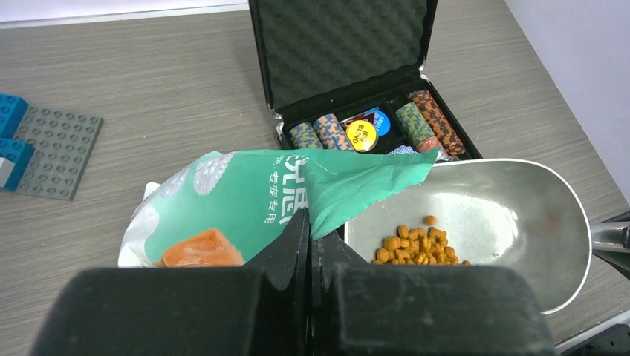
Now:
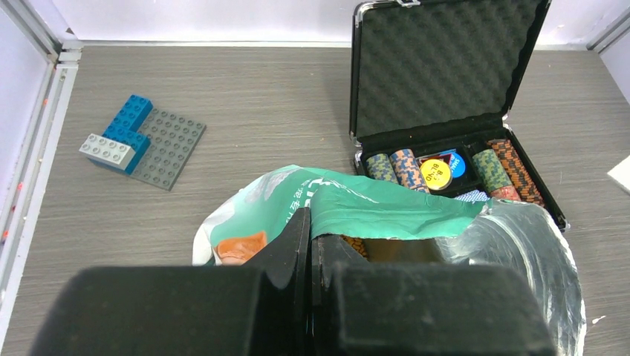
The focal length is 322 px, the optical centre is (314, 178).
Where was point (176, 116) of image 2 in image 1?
[62, 112]
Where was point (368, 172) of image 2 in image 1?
[292, 144]
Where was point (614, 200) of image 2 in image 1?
[523, 135]
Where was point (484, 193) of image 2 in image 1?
[410, 148]
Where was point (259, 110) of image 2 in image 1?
[164, 93]
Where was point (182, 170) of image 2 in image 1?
[82, 174]
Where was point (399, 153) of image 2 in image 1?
[322, 120]
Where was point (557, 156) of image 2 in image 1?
[473, 100]
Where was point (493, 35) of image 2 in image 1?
out of view
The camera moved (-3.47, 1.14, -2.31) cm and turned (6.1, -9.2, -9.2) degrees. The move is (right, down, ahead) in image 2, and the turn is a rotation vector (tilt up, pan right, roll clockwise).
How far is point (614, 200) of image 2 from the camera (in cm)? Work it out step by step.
In image 1: (523, 135)
Lens distortion: small
With the camera's turn undone = (523, 135) rotated by (-6.1, 9.2, 9.2) degrees = (607, 209)
Parallax in y = 209 - 200 = 9 px, too small to triangulate
Depth by eye ~ 57.6 cm
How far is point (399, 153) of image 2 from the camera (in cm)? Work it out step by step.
In image 1: (322, 120)
Lens distortion: small
With the camera's turn undone = (322, 120) rotated by (-6.1, 9.2, 9.2) degrees = (380, 160)
Parallax in x = 380 - 399 = -19 px
Pixels from centre = 380 - 314 = 66 px
Depth = (focal length * move right - pixels from centre * move ahead) / parallax = (322 * (-3.47) - 66 * (-2.31)) / (-19) = (-1117.34 - (-152.46)) / (-19) = -964.88 / (-19) = 50.8 cm
